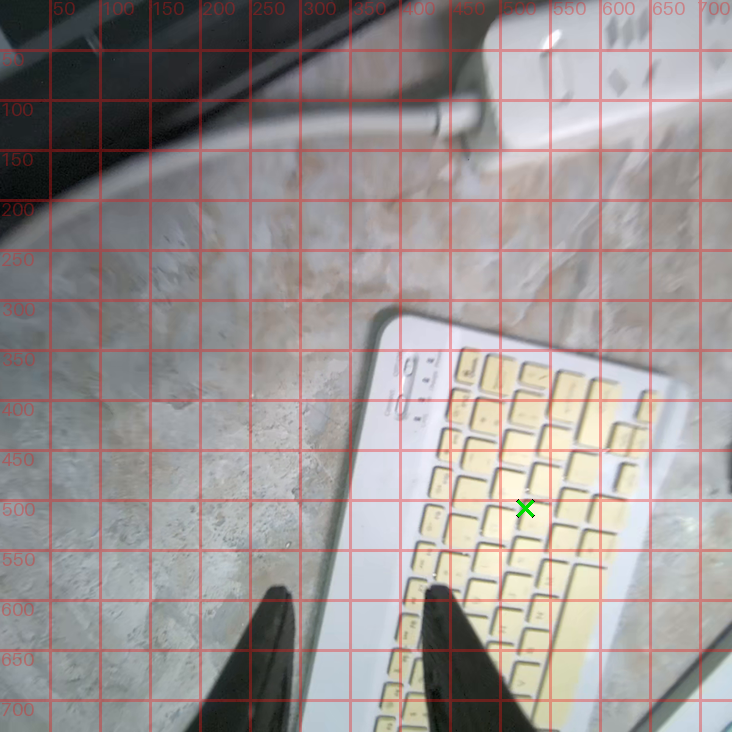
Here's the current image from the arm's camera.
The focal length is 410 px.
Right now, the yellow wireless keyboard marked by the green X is 0.132 m from the gripper tips.
